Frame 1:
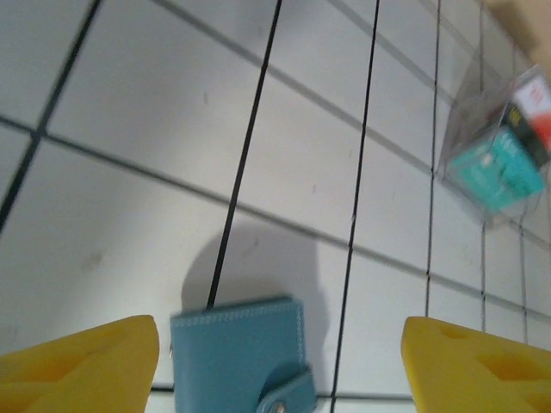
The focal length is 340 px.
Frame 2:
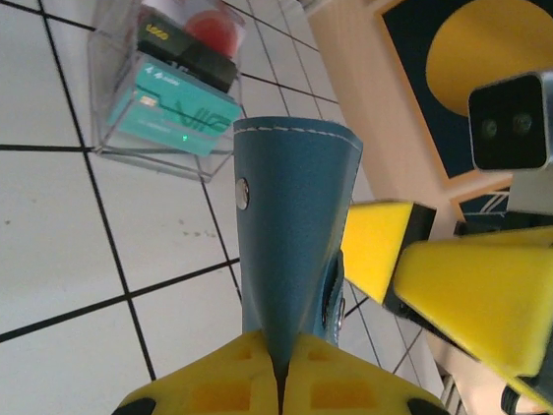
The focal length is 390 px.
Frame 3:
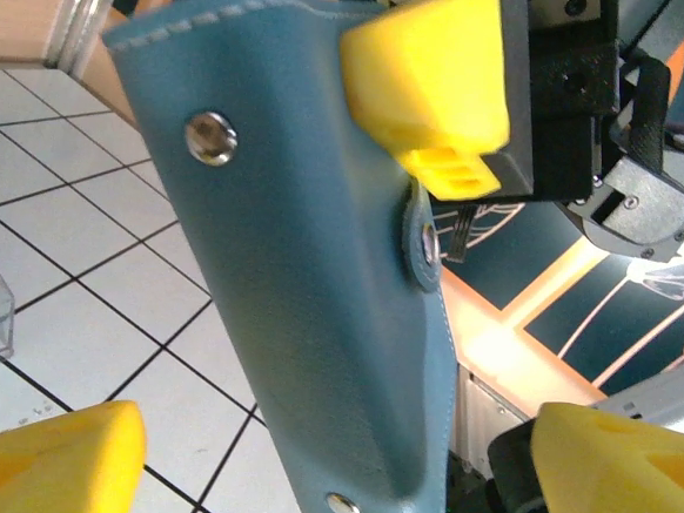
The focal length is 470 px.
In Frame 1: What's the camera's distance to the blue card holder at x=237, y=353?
16.5 cm
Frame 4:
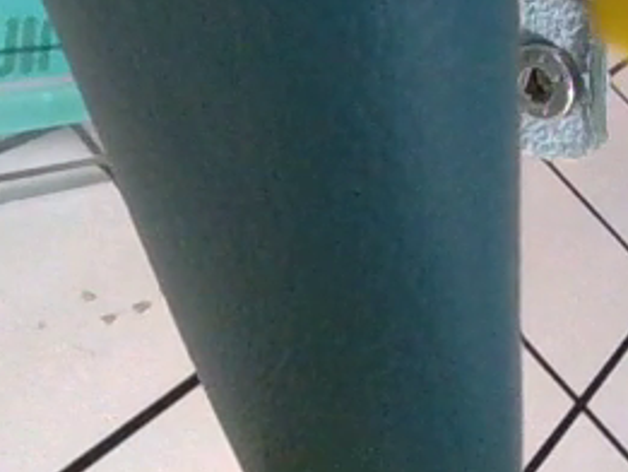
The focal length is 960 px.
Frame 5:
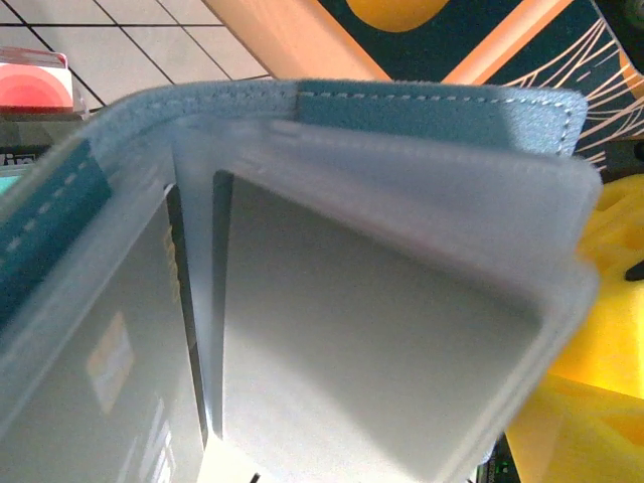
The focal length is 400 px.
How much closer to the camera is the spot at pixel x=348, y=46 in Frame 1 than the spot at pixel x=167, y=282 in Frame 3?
19.3 cm
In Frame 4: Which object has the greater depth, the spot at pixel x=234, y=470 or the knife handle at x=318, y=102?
The spot at pixel x=234, y=470
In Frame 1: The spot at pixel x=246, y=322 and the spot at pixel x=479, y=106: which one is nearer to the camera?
The spot at pixel x=246, y=322
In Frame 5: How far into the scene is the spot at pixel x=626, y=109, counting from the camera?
48.8 cm
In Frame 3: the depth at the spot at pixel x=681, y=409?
35.8 cm
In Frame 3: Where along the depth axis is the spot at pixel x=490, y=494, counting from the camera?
42.6 cm
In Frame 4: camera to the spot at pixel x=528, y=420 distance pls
36.0 cm
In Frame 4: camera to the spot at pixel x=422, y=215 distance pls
4.6 cm
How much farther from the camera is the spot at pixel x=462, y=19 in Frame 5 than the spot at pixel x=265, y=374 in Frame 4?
47.1 cm
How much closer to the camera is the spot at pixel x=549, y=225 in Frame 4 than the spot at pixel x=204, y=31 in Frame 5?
11.5 cm
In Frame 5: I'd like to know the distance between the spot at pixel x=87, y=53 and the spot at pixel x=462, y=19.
45.2 cm
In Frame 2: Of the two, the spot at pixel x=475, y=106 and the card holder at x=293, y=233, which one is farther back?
The spot at pixel x=475, y=106
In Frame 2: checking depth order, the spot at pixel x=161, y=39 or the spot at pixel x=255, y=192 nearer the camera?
The spot at pixel x=255, y=192
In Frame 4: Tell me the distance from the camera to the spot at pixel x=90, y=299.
30.6 cm
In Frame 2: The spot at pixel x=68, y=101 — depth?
25.4 cm
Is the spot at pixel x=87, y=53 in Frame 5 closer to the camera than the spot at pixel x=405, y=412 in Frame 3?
No
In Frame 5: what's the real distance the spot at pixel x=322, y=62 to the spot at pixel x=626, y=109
41.2 cm
